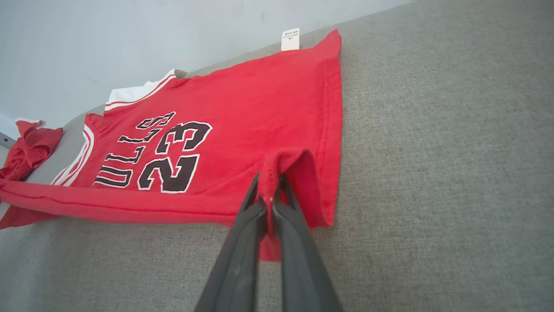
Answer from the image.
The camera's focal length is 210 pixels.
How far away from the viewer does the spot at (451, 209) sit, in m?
0.126 m

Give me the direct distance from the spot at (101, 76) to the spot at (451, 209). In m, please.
0.827 m

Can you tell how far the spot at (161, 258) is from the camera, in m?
0.173 m

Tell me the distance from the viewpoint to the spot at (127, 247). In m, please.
0.190 m

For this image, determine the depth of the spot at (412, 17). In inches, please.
9.8 in

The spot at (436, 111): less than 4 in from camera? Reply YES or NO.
NO

